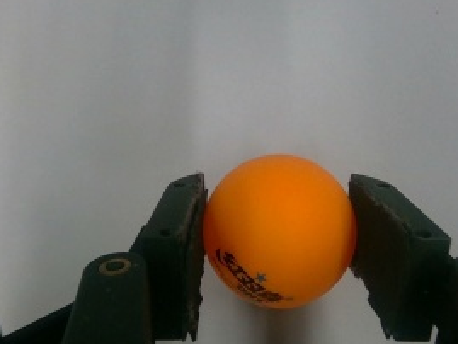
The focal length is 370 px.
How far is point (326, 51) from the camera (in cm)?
14.8
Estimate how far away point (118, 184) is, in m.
0.142
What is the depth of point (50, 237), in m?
0.140
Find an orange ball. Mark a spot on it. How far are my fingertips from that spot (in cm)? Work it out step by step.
Where the fingertips would meet: pixel (276, 205), depth: about 11.4 cm
Orange ball: pixel (278, 222), depth: about 7.5 cm
Ahead = object depth - fingertip depth = 7.5 - 11.4 = -3.9 cm
Right of the fingertips: about -0.3 cm
Down from the fingertips: about 0.1 cm
Straight-line distance = sqrt(ahead^2 + right^2 + down^2) = sqrt((-3.9)^2 + (-0.3)^2 + 0.1^2) = 3.9 cm
